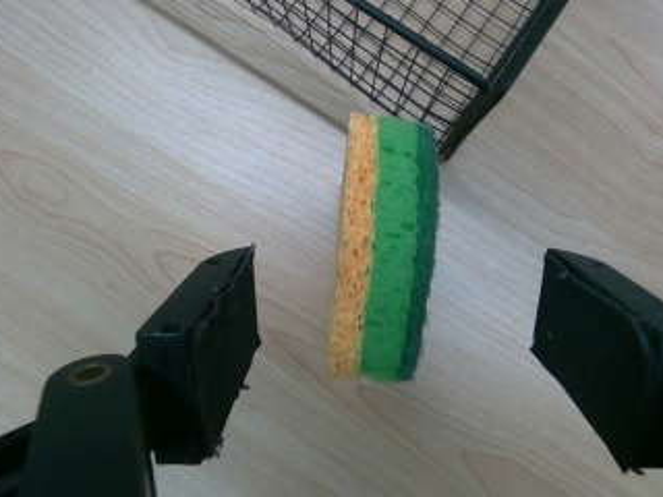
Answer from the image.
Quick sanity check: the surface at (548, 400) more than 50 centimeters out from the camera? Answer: No.
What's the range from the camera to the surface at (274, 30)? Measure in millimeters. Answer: 236 millimeters.
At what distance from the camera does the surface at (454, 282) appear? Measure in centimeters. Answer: 22.0 centimeters.
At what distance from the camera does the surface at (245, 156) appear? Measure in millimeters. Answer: 230 millimeters.
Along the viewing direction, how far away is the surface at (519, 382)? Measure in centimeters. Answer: 21.4 centimeters.
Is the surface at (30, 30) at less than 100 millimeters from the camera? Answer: No.
